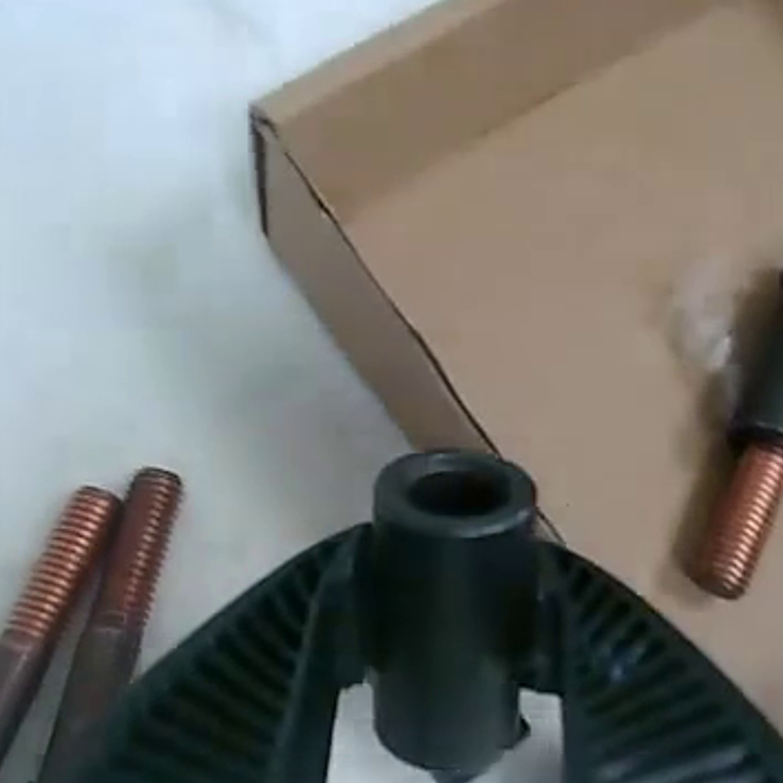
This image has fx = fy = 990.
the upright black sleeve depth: 119 mm
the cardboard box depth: 214 mm
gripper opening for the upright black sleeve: 22 mm
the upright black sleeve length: 43 mm
